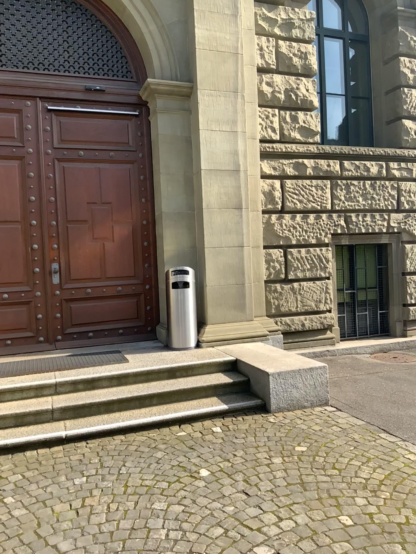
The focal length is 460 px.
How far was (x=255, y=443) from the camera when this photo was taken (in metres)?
3.77

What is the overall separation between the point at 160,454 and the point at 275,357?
1.81 metres

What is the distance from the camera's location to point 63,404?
174 inches

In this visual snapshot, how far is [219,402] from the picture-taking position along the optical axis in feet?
15.1

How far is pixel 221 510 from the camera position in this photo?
9.26 ft

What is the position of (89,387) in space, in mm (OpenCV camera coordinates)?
(-1209, 1192, 4734)

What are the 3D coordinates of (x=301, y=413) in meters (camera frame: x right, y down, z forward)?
(0.91, 1.38, 4.49)

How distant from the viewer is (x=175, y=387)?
4801 millimetres

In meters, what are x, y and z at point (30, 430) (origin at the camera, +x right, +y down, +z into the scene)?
(-1.53, 1.38, 4.00)

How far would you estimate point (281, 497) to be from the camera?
2.93 m

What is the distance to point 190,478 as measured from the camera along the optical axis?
3.23 metres

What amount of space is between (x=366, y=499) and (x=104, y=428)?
2246 millimetres

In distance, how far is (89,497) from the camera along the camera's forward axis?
9.97 feet

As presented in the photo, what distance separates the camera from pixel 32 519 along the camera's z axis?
281cm

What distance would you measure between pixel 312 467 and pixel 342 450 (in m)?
0.40
